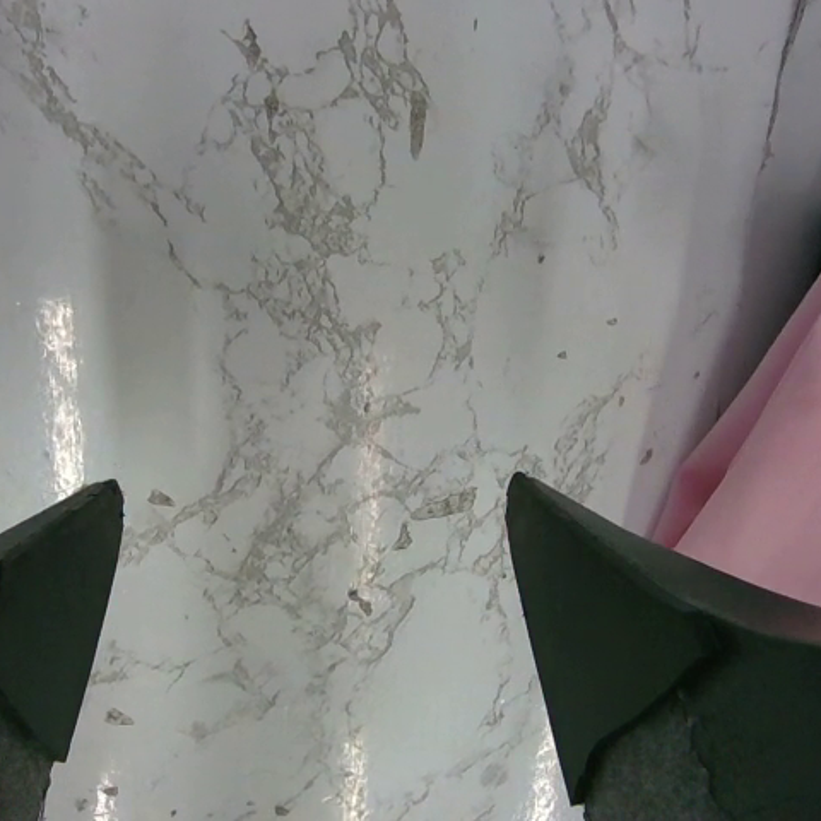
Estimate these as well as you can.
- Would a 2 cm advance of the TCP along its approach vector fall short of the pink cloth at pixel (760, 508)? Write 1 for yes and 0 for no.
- 1
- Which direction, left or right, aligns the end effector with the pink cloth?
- right
